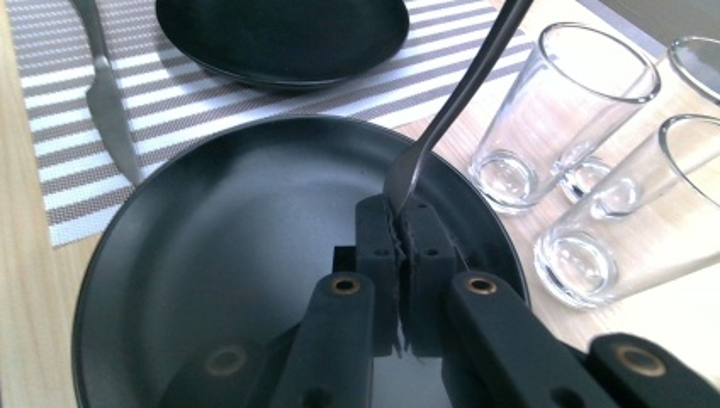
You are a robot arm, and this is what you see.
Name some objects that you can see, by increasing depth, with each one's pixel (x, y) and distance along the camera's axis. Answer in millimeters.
clear glass cup: [654, 220]; 158 mm
clear glass cup: [578, 84]; 169 mm
large black plate: [235, 235]; 205 mm
clear glass cup: [690, 67]; 220 mm
metal butter knife: [104, 97]; 263 mm
striped placemat: [172, 104]; 271 mm
large black plate: [260, 43]; 311 mm

